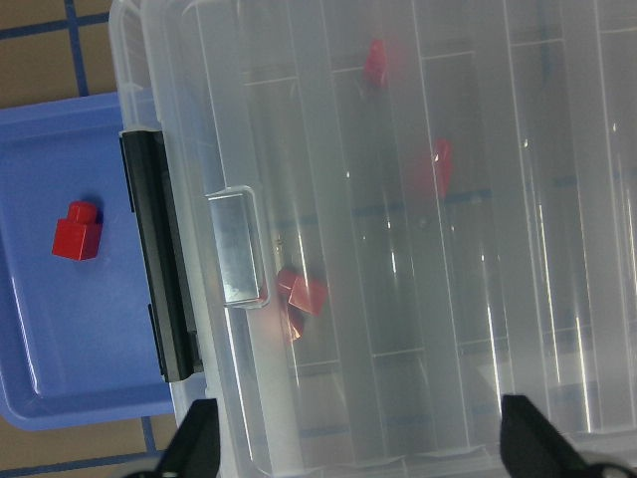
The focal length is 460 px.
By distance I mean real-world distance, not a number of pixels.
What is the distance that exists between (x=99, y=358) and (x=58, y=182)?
193mm

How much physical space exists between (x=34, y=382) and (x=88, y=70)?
0.340 meters

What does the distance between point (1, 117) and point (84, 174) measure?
3.62 inches

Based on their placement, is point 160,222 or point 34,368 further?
point 34,368

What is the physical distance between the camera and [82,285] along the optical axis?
0.493m

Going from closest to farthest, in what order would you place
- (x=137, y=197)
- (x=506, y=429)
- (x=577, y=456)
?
(x=577, y=456), (x=506, y=429), (x=137, y=197)

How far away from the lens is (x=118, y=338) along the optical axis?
0.498 meters

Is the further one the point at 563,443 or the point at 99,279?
the point at 99,279

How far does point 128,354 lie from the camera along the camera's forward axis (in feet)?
1.640

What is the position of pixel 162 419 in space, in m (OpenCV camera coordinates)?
(-0.174, 0.197, 0.507)

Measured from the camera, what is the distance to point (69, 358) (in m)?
0.501

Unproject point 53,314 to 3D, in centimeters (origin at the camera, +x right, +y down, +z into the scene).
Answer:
(-28.8, 7.9, 49.6)

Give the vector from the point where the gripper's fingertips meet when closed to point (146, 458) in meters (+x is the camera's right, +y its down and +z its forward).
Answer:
(-0.206, 0.184, 0.351)

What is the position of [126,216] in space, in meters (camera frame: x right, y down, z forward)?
(-0.204, -0.026, 0.486)

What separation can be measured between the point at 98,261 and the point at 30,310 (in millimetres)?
93

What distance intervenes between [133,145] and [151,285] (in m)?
0.095

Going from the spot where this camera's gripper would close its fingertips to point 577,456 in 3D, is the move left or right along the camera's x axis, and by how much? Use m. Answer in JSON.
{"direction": "right", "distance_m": 0.049}

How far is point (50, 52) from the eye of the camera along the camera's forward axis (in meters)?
0.472

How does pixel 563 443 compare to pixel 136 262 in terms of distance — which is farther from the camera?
pixel 136 262

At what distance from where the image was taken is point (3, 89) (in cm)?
47.5

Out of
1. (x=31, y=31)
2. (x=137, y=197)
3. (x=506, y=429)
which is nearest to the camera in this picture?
(x=506, y=429)

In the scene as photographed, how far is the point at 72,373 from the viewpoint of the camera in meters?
0.502

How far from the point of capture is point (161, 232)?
1.033 ft

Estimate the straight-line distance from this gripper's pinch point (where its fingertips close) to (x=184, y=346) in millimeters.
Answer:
195

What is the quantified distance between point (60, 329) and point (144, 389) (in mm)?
112

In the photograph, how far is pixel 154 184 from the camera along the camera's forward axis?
1.029ft

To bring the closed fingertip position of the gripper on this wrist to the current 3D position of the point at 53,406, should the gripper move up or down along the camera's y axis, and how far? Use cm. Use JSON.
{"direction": "down", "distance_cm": 12.2}
